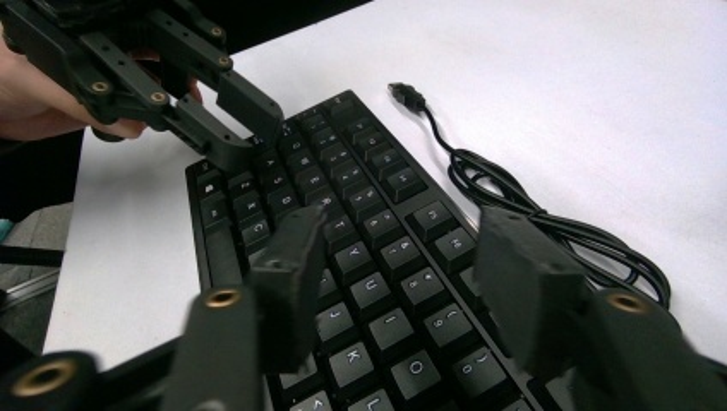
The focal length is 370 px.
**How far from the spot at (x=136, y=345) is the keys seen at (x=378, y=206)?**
approx 13.9cm

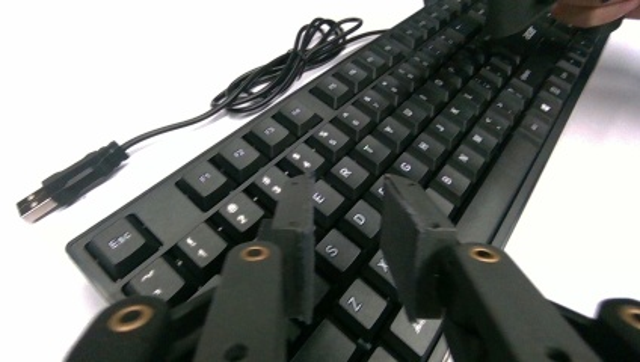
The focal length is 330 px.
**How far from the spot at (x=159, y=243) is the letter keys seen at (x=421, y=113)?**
approx 14.2cm

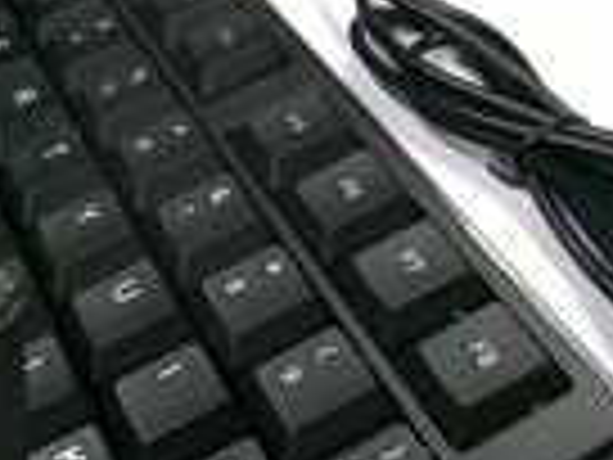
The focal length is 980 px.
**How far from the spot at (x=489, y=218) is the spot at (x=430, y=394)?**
approx 5.4cm

